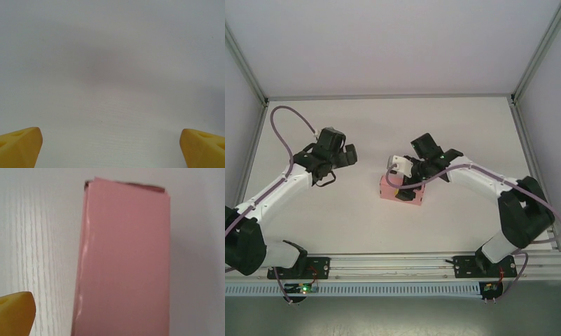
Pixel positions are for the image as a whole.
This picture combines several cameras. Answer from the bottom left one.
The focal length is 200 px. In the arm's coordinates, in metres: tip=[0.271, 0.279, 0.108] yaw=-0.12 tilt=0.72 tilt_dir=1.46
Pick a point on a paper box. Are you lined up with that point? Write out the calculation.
Paper box: at (125, 265)
Spot straight below the gripper: (133, 300)
Offset right in the image ≈ -0.003 m
Offset up in the image ≈ 0.015 m
Image right, in the arm's axes = (cos(yaw), sin(yaw)) = (cos(-0.12), sin(-0.12)) = (0.993, -0.120)
Image up, in the arm's axes = (-sin(yaw), cos(yaw)) = (0.120, 0.993)
Move = offset right × image right + offset up × image up = -0.003 × (0.993, -0.120) + 0.015 × (0.120, 0.993) = (-0.001, 0.015) m
New position = tip + move = (0.271, 0.279) + (-0.001, 0.015) = (0.270, 0.294) m
Distance to move = √((-0.001)² + 0.015²) = 0.015 m
Lined up (within 0.02 m)? 0.015 < 0.02, so yes
